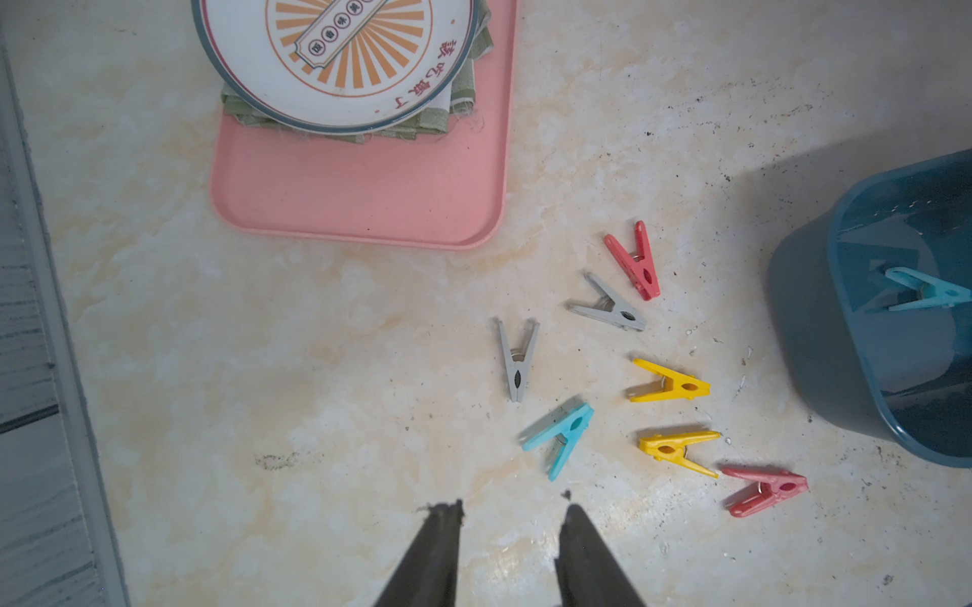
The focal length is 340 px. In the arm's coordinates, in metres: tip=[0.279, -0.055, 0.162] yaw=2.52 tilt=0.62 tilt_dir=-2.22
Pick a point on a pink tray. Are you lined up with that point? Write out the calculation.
Pink tray: at (420, 192)
Spot straight below the gripper: (493, 426)
Error right in the picture ≈ -0.056 m
Error up in the picture ≈ 0.165 m
Picture right, in the arm's axes = (cos(yaw), sin(yaw)) = (cos(2.52), sin(2.52)) = (-0.813, 0.582)
Picture up, in the arm's axes = (-sin(yaw), cos(yaw)) = (-0.582, -0.813)
Move = error right · picture right + error up · picture up = -0.056 · (-0.813, 0.582) + 0.165 · (-0.582, -0.813) = (-0.051, -0.167) m
New position = tip + move = (0.279, -0.055) + (-0.051, -0.167) = (0.228, -0.222) m
Distance to move = √((-0.051)² + (-0.167)²) = 0.175 m
Lined up (within 0.02 m)? 0.175 ≥ 0.02, so no
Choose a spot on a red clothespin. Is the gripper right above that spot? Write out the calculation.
Red clothespin: at (639, 264)
Spot straight below the gripper: (493, 426)
Error right in the picture ≈ 0.108 m
Error up in the picture ≈ 0.109 m
Picture right, in the arm's axes = (cos(yaw), sin(yaw)) = (cos(2.52), sin(2.52)) = (-0.813, 0.582)
Picture up, in the arm's axes = (-sin(yaw), cos(yaw)) = (-0.582, -0.813)
Move = error right · picture right + error up · picture up = 0.108 · (-0.813, 0.582) + 0.109 · (-0.582, -0.813) = (-0.151, -0.026) m
New position = tip + move = (0.279, -0.055) + (-0.151, -0.026) = (0.128, -0.081) m
Distance to move = √((-0.151)² + (-0.026)²) = 0.153 m
Lined up (within 0.02 m)? 0.153 ≥ 0.02, so no
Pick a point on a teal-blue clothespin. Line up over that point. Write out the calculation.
Teal-blue clothespin: at (572, 426)
Spot straight below the gripper: (493, 426)
Error right in the picture ≈ 0.056 m
Error up in the picture ≈ 0.001 m
Picture right, in the arm's axes = (cos(yaw), sin(yaw)) = (cos(2.52), sin(2.52)) = (-0.813, 0.582)
Picture up, in the arm's axes = (-sin(yaw), cos(yaw)) = (-0.582, -0.813)
Move = error right · picture right + error up · picture up = 0.056 · (-0.813, 0.582) + 0.001 · (-0.582, -0.813) = (-0.046, 0.032) m
New position = tip + move = (0.279, -0.055) + (-0.046, 0.032) = (0.233, -0.023) m
Distance to move = √((-0.046)² + 0.032²) = 0.056 m
Lined up before the move (within 0.02 m)? 0.056 ≥ 0.02, so no
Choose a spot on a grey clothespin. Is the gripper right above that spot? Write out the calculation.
Grey clothespin: at (619, 314)
Spot straight below the gripper: (493, 426)
Error right in the picture ≈ 0.091 m
Error up in the picture ≈ 0.074 m
Picture right, in the arm's axes = (cos(yaw), sin(yaw)) = (cos(2.52), sin(2.52)) = (-0.813, 0.582)
Picture up, in the arm's axes = (-sin(yaw), cos(yaw)) = (-0.582, -0.813)
Move = error right · picture right + error up · picture up = 0.091 · (-0.813, 0.582) + 0.074 · (-0.582, -0.813) = (-0.117, -0.007) m
New position = tip + move = (0.279, -0.055) + (-0.117, -0.007) = (0.162, -0.062) m
Distance to move = √((-0.117)² + (-0.007)²) = 0.117 m
Lined up (within 0.02 m)? 0.117 ≥ 0.02, so no
